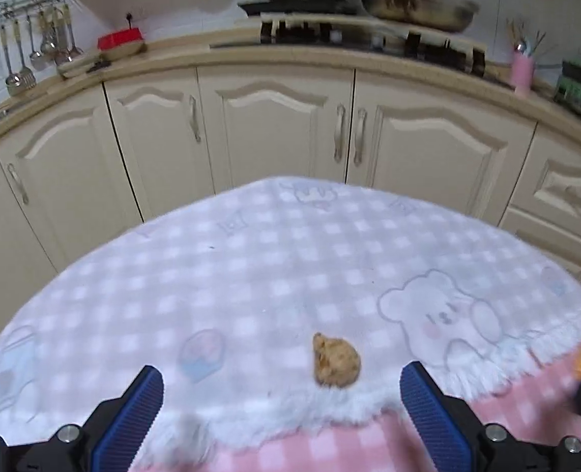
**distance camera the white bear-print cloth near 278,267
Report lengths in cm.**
Looks like 20.6 cm.

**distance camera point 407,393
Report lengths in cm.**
Looks like 10.4 cm.

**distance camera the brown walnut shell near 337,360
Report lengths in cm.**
Looks like 14.1 cm.

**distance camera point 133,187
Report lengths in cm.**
Looks like 110.4 cm.

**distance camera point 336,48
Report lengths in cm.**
Looks like 61.9 cm.

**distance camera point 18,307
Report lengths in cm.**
Looks like 68.3 cm.

